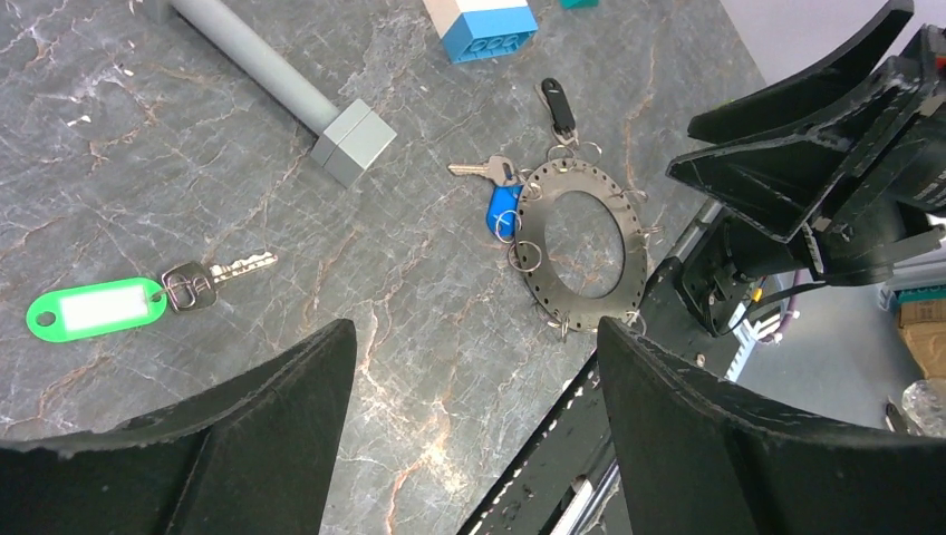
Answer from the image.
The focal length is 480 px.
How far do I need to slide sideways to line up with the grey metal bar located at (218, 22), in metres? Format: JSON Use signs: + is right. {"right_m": -0.129}
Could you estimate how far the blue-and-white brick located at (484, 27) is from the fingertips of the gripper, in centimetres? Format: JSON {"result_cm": 25.3}
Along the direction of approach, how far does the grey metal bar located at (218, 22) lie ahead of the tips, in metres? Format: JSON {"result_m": 0.169}
